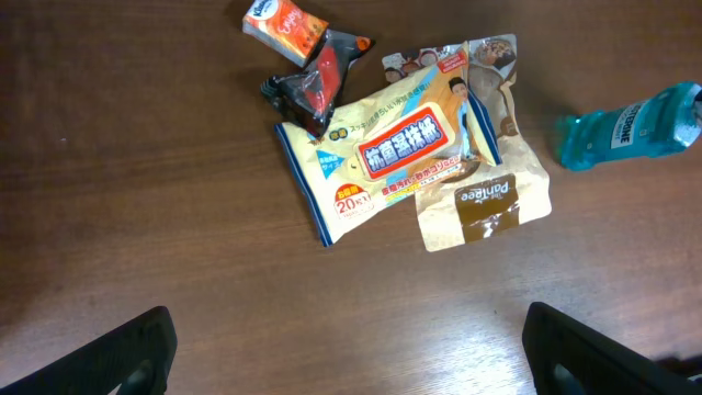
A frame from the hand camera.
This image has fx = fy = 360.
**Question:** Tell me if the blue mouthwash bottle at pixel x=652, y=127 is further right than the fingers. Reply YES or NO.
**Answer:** YES

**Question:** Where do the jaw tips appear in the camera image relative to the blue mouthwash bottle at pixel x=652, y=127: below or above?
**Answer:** The jaw tips appear below the blue mouthwash bottle at pixel x=652, y=127 in the camera image.

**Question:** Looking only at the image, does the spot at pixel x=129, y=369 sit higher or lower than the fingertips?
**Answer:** The spot at pixel x=129, y=369 is lower in the image.

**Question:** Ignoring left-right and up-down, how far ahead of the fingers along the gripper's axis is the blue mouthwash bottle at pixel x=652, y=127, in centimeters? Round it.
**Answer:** The blue mouthwash bottle at pixel x=652, y=127 is 27 cm ahead.

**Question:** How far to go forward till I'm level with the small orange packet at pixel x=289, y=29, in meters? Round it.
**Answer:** Roughly 0.33 m.

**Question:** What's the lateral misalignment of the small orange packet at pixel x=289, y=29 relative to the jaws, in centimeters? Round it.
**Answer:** Just about 6 cm left.

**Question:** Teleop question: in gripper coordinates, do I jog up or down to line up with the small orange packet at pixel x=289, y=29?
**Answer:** In gripper coordinates, the vertical direction toward the small orange packet at pixel x=289, y=29 is up.

